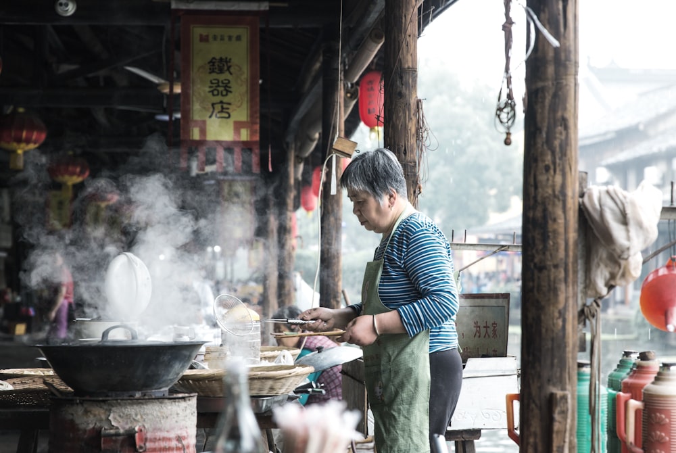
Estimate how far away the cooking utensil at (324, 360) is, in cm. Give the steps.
Opposite edges: (296, 365), (362, 350)
Physical size ~ 37.3 cm
Size in the image = sqrt((362 - 296)**2 + (365 - 350)**2) = 68 px
Focal length ~ 730 px
Distance = focal length * physical size / size in the image = 730 * 37.3 / 68 = 400.4 cm
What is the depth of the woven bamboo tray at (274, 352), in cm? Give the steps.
Opposite edges: (259, 353), (297, 354)
Physical size ~ 26.0 cm
Size in the image = sqrt((297 - 259)**2 + (354 - 353)**2) = 38 px
Distance = focal length * physical size / size in the image = 730 * 26.0 / 38 = 499.5 cm
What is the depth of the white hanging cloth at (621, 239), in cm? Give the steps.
Opposite edges: (603, 185), (603, 296)
Physical size ~ 37.7 cm
Size in the image = 296 - 185 = 111 px
Distance = focal length * physical size / size in the image = 730 * 37.7 / 111 = 247.9 cm
